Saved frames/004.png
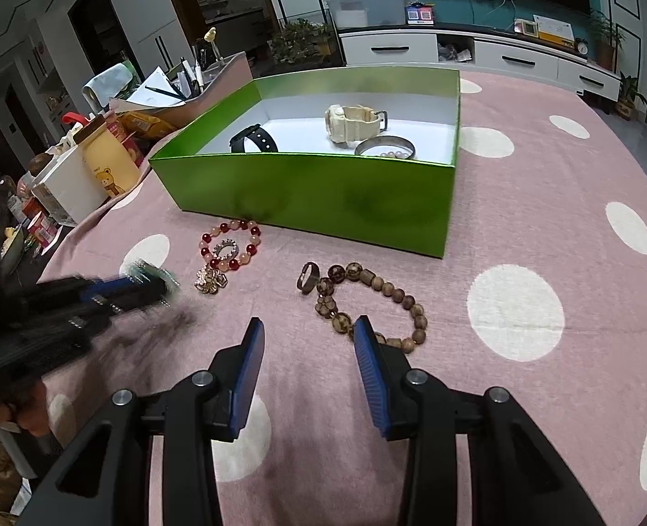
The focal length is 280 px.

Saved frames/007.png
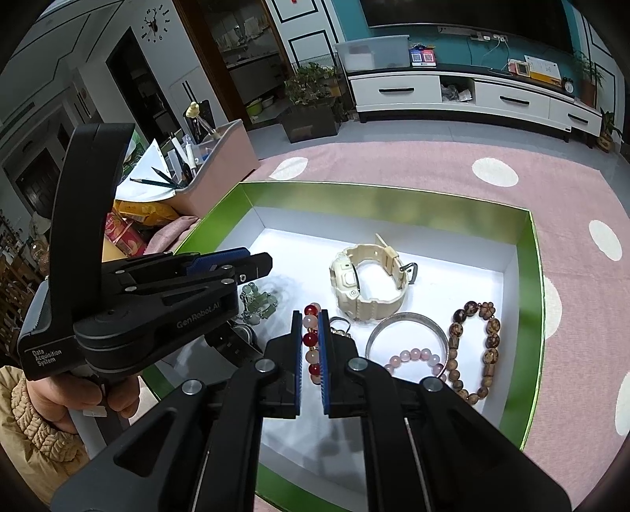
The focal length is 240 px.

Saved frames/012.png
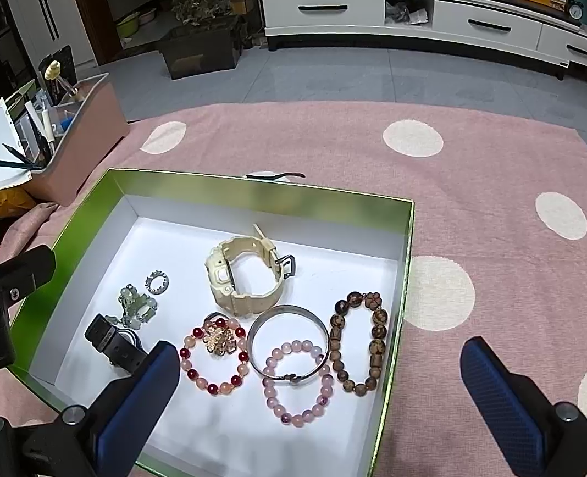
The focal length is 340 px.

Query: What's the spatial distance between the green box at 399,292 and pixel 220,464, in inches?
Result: 6.6 inches.
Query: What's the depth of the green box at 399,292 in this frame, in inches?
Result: 7.5 inches.
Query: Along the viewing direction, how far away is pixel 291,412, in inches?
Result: 8.2 inches.
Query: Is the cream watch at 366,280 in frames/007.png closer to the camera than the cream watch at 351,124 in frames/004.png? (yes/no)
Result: Yes.
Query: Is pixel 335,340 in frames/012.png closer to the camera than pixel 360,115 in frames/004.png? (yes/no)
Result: Yes.
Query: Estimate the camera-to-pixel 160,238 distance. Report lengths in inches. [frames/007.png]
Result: 13.7 inches.
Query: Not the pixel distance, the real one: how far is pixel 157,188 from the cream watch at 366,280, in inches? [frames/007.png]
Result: 13.8 inches.
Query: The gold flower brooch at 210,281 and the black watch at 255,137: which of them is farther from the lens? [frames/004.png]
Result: The black watch.
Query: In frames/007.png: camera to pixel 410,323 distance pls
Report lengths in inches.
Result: 6.7 inches.
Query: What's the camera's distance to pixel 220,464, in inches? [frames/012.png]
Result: 7.5 inches.
